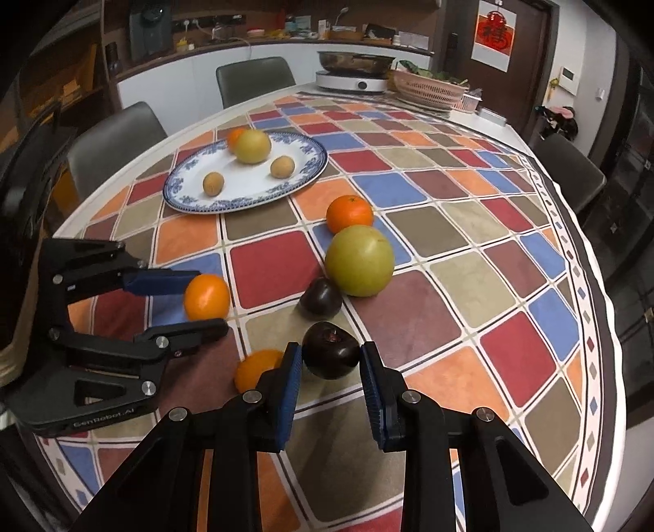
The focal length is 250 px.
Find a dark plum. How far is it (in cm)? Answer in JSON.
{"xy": [331, 349], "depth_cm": 11.5}
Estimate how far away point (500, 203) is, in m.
0.282
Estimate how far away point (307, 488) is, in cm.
10.4
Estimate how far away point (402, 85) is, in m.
0.554
